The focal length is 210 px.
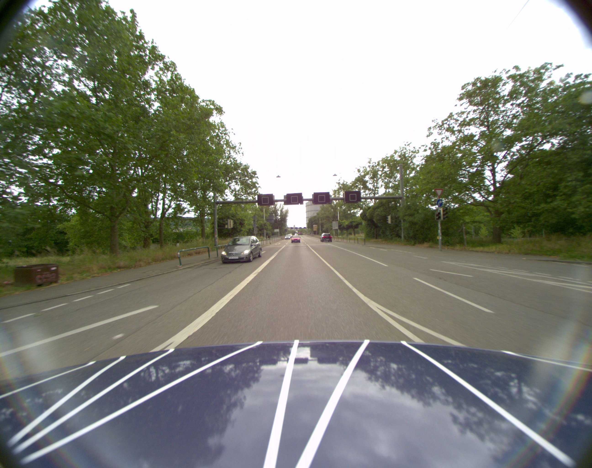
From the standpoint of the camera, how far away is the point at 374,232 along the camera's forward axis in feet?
110

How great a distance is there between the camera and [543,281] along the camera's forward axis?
676cm

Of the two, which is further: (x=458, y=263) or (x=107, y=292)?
(x=458, y=263)

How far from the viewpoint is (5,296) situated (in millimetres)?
6763

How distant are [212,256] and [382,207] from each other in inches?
824

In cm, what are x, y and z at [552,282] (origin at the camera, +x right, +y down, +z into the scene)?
(812, 147, 661)

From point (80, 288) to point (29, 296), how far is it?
46.7 inches

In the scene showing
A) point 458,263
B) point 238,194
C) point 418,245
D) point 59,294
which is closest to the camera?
point 59,294

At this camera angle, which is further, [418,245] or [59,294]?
[418,245]

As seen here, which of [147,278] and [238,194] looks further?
[238,194]

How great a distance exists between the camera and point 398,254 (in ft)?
50.8

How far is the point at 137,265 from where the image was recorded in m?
11.5

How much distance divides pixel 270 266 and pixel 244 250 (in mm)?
2115

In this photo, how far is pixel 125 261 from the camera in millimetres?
13034

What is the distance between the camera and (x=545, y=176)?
38.8ft

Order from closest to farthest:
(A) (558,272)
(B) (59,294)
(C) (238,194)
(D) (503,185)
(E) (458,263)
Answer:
(B) (59,294) → (A) (558,272) → (E) (458,263) → (D) (503,185) → (C) (238,194)

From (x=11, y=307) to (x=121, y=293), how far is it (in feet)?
8.47

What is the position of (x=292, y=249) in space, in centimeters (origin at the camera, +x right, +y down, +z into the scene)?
(-46, 142, 2221)

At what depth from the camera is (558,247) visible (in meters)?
11.4

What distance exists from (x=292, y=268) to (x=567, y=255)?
47.0 feet

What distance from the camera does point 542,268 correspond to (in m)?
9.17

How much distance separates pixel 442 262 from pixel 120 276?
1625 cm

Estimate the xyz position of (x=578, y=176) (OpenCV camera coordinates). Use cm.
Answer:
(1501, -320, 1110)
